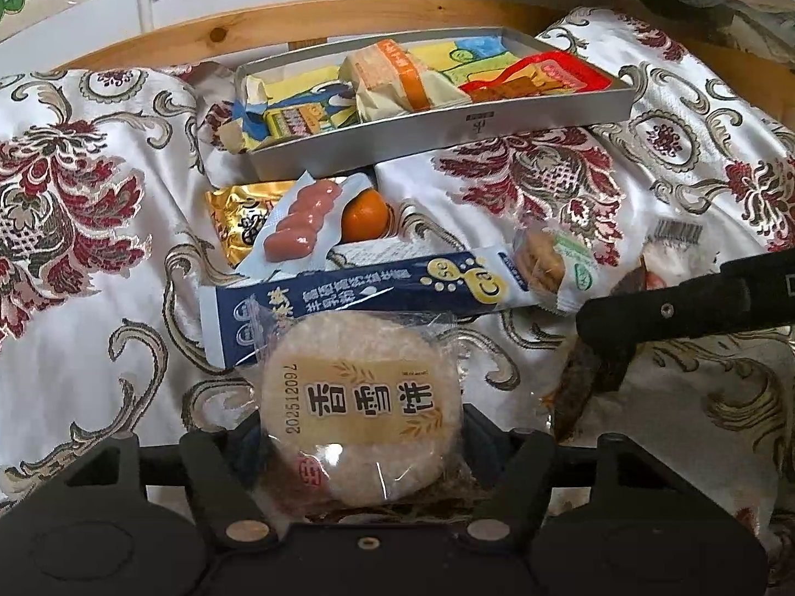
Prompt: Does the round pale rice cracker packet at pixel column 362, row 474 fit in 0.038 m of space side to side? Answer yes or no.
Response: no

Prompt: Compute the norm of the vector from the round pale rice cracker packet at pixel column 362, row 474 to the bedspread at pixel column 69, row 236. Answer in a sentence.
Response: The distance is about 0.202 m.

